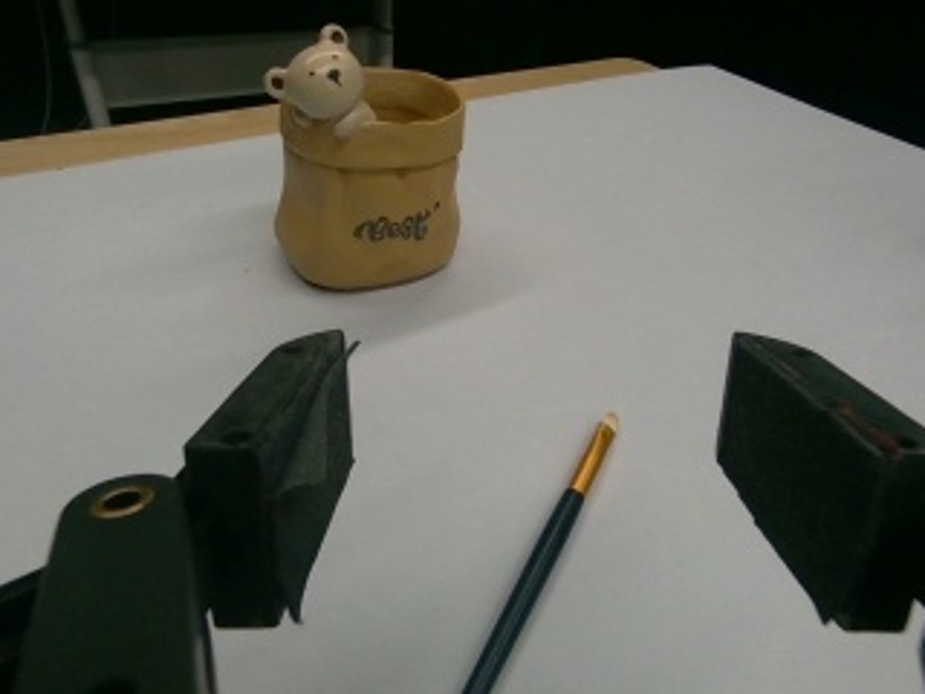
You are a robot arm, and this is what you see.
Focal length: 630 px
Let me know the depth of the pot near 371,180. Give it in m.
0.252 m.
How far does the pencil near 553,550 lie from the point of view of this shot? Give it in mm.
190 mm.
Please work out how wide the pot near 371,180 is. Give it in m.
0.072 m.
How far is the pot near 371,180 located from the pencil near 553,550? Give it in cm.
15.7 cm.
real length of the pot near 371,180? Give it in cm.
10.2 cm.
